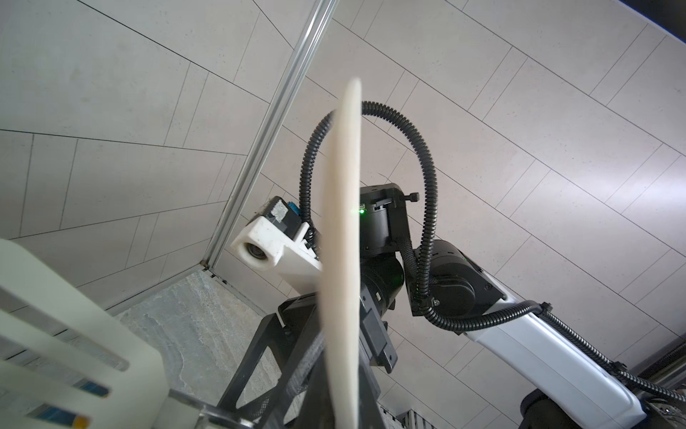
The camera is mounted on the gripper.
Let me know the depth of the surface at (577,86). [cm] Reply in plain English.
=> I'd estimate 47.6 cm.
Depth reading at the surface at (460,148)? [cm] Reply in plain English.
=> Close to 54.2 cm.
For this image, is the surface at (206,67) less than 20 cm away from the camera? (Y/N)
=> N.
